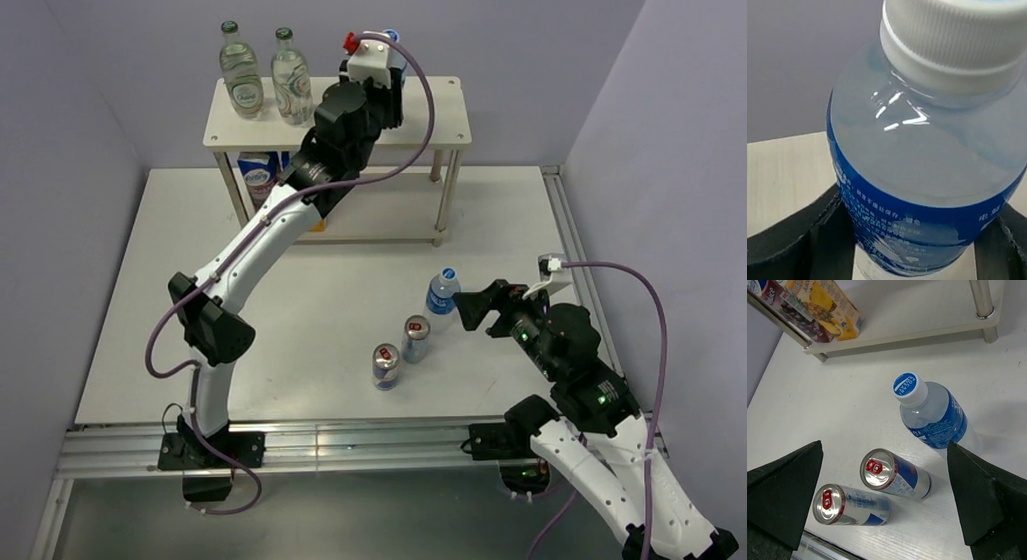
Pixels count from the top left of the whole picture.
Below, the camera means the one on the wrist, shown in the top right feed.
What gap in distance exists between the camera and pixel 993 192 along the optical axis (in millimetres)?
80

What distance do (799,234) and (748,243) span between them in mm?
11

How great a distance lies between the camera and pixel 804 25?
38.0cm

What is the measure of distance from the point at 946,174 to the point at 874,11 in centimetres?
33.8

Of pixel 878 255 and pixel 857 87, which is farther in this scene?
pixel 878 255

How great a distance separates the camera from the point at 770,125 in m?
0.450

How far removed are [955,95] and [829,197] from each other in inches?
2.64

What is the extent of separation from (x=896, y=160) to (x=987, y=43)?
31 millimetres

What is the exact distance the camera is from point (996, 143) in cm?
7.7

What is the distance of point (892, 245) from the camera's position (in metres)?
0.103

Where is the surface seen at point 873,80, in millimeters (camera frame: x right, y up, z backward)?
(-3, 13, -80)

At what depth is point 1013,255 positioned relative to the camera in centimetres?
7.3

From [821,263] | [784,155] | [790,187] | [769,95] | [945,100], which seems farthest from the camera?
[769,95]

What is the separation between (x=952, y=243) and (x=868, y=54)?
2.11 inches

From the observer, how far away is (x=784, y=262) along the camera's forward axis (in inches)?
2.82

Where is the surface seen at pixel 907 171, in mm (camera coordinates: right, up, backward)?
(4, -7, -77)

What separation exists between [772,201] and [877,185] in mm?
222

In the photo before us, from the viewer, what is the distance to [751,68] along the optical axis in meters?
0.398

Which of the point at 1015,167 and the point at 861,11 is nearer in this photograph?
the point at 1015,167

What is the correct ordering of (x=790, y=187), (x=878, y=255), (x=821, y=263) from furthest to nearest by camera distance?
(x=790, y=187) > (x=878, y=255) > (x=821, y=263)

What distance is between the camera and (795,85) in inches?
16.63

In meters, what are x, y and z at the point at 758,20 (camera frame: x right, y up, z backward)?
(-0.122, 0.114, -0.368)

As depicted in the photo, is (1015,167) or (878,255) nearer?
(1015,167)
